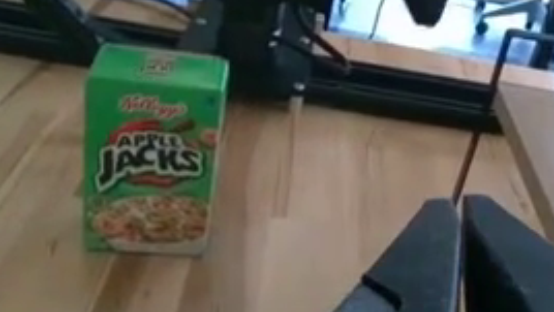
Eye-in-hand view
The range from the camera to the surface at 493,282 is 8.0 cm.
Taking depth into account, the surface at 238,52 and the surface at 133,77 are 23.9 cm apart.
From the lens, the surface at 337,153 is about 57.4 cm away.
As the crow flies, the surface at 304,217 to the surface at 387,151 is 13.0 cm.
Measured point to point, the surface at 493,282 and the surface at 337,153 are 49.6 cm apart.
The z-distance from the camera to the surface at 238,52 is 61.3 cm.
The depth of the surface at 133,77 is 38.3 cm.
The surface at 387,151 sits 58.8 cm from the camera.
